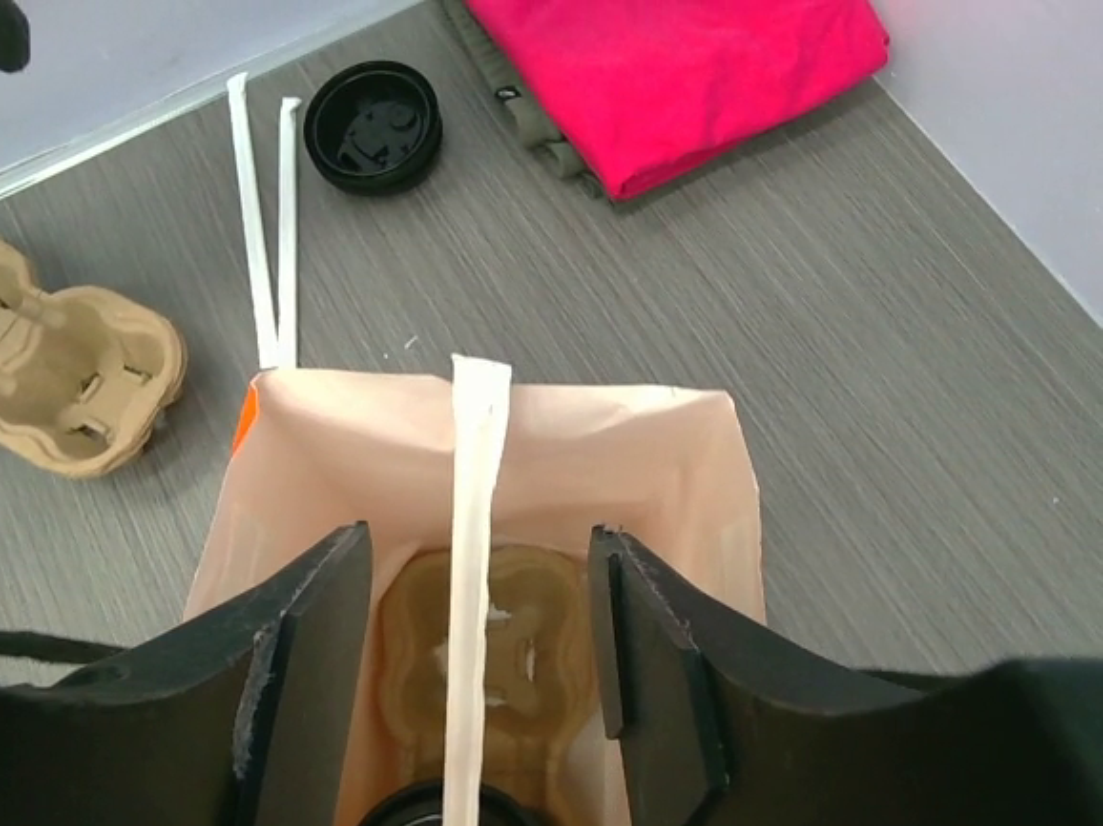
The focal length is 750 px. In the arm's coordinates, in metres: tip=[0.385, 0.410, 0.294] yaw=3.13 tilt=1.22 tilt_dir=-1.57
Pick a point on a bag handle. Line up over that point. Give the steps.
Bag handle: pixel (481, 382)
Spot straight below the gripper: (483, 555)
Error right in the image ≈ 0.000 m
Error up in the image ≈ 0.038 m
Image right, in the arm's axes = (cos(yaw), sin(yaw)) = (cos(3.13), sin(3.13)) = (-1.000, 0.012)
Image up, in the arm's axes = (-sin(yaw), cos(yaw)) = (-0.012, -1.000)
Move = error right × image right + error up × image up = 0.000 × (-1.000, 0.012) + 0.038 × (-0.012, -1.000) = (0.000, -0.038) m
New position = tip + move = (0.385, 0.410) + (0.000, -0.038) = (0.385, 0.372) m
Distance to move = √(0.000² + (-0.038)²) = 0.038 m
Lined up already (within 0.02 m)? 0.038 ≥ 0.02, so no
